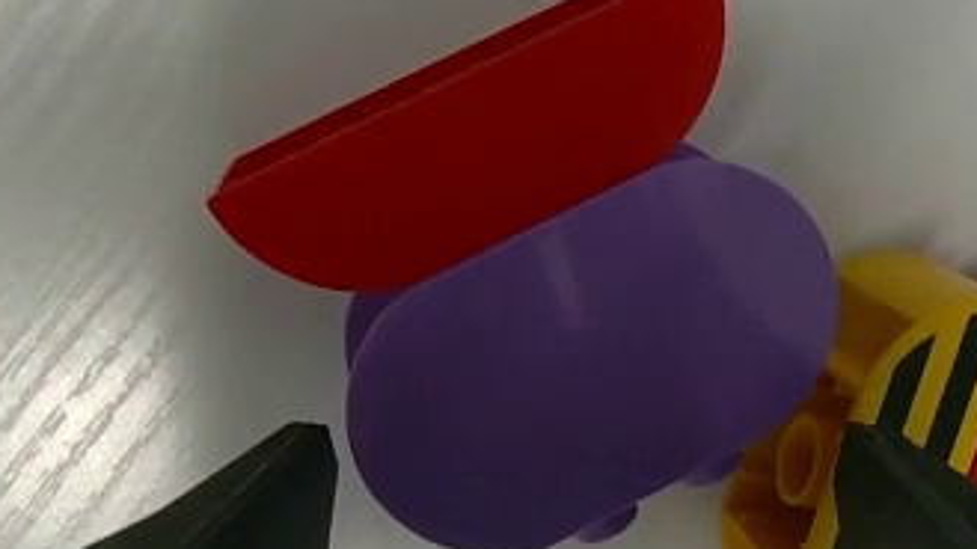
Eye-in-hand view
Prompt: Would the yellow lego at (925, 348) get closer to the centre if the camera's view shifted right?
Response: Yes

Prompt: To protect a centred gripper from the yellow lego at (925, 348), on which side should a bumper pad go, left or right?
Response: Right

